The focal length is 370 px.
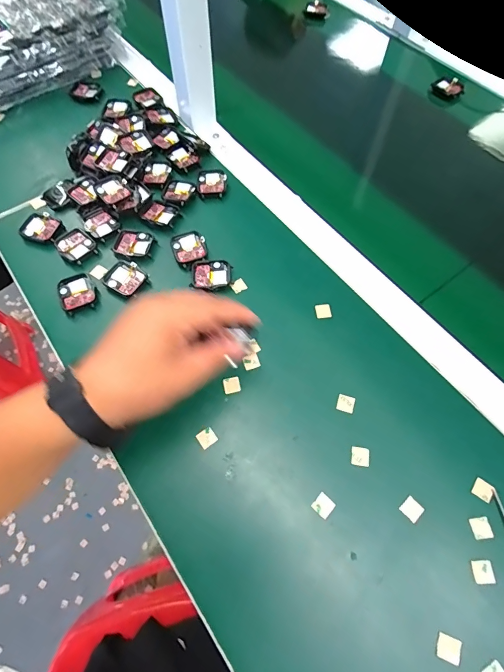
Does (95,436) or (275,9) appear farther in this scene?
(275,9)

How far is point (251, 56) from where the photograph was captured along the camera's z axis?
130.7 cm

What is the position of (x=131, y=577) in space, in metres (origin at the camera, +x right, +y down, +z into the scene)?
(-0.269, 0.537, 0.816)

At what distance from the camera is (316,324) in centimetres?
39.2

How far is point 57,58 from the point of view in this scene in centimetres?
54.4

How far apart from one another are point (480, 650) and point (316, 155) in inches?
53.42

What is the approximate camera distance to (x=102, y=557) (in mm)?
926

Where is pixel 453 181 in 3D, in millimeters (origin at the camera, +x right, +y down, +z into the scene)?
(712, -544, 1293)

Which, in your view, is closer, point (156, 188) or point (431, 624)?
point (431, 624)

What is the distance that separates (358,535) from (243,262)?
0.30m

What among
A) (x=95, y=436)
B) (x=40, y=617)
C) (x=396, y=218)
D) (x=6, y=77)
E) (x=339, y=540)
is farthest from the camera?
(x=396, y=218)

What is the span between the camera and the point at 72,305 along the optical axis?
0.39m

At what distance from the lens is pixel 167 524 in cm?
31.0

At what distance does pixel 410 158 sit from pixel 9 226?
1383 mm

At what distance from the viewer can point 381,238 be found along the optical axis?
1.50 meters

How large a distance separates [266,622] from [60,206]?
492 mm

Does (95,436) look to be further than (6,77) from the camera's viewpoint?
No

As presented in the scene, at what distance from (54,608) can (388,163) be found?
1739 mm

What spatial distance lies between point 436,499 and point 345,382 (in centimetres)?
12.4

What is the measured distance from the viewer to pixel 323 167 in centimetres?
132.4

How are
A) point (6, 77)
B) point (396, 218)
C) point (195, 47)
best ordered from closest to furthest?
point (195, 47)
point (6, 77)
point (396, 218)

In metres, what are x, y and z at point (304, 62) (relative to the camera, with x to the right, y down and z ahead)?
(0.189, -0.984, 1.317)

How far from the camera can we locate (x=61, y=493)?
971 mm
